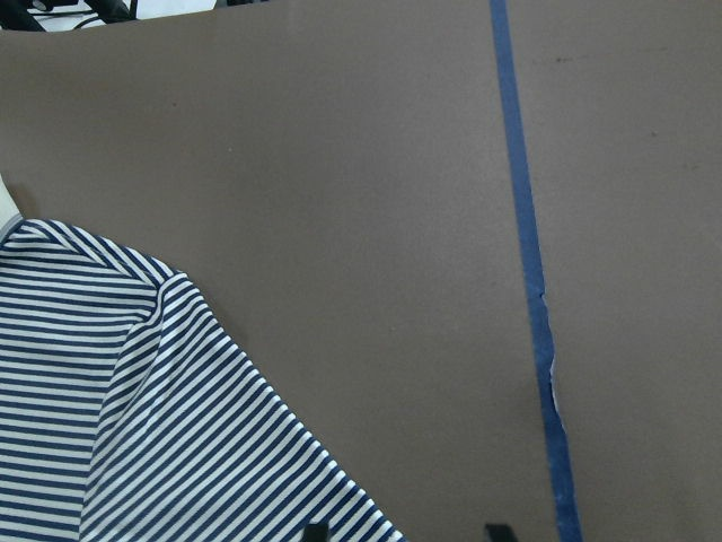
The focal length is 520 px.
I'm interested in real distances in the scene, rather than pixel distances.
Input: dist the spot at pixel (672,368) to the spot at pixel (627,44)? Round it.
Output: 20 cm
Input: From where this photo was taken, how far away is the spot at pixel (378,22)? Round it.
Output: 35 cm
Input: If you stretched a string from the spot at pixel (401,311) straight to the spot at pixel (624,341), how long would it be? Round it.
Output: 11 cm
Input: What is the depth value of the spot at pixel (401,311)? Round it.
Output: 28 cm
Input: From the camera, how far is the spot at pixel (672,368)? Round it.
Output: 25 cm
